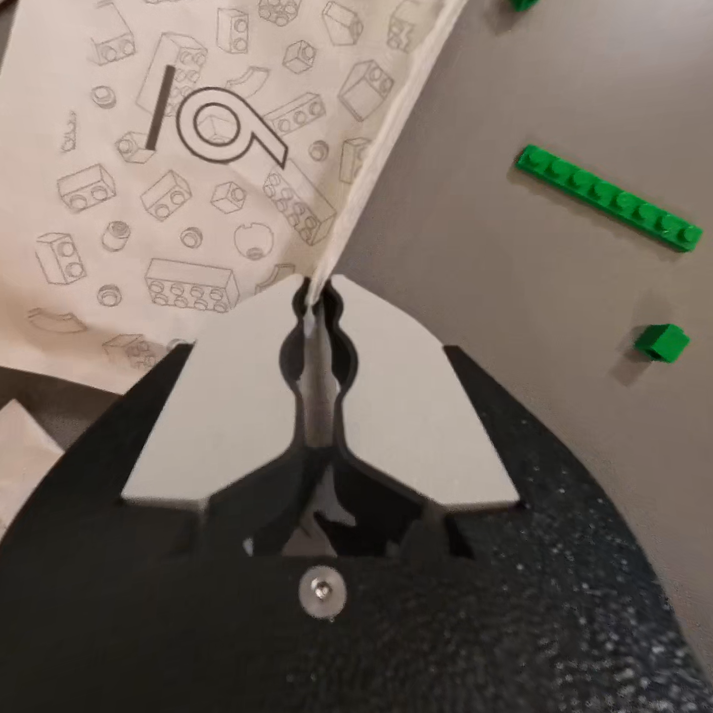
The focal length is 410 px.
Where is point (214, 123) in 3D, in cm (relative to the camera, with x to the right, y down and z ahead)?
(-5.0, -8.2, 12.8)

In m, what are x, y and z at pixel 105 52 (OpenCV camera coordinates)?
(-0.086, -0.104, 0.119)

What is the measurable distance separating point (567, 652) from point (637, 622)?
0.01 meters

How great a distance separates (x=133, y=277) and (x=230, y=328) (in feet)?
0.19

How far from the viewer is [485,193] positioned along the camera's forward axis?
5.65 inches

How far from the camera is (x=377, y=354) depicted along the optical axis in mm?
95

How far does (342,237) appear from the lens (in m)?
0.13

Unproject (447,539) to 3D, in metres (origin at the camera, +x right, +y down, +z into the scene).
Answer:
(0.013, 0.026, 0.065)

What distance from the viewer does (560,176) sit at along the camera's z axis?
14.1cm

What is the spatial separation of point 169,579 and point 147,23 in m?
0.17

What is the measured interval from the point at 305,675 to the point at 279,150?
138 millimetres

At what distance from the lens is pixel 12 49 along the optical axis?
0.367 feet

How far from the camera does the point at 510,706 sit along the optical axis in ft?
0.16

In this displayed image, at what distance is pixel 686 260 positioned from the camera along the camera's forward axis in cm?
14.8

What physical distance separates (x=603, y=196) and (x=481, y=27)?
0.07 metres

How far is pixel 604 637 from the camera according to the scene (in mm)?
56

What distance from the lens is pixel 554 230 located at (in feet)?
0.48
